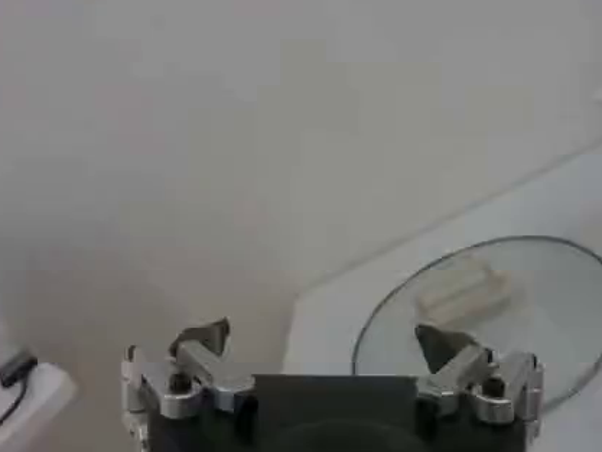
Give me the depth of the spot at pixel 26,213. Report lengths in mm.
approximately 816mm
How far from the spot at pixel 413,19 is the spot at pixel 467,85 in mm?
approximately 116mm
i need the depth for the spot at pixel 467,85
Report lengths in mm.
approximately 644mm
How far is the spot at pixel 26,213 located from the spot at pixel 101,361 in mm?
approximately 332mm
From this vantage point, how far off is the spot at pixel 2,373 in mm?
approximately 539mm
What depth does the camera see the spot at pixel 108,132 at in mm?
approximately 734mm
For this image, determine the depth of the spot at pixel 101,361. Report lengths in mm.
approximately 952mm
For this image, determine the depth of the spot at pixel 413,19. Report lengths in mm.
approximately 615mm
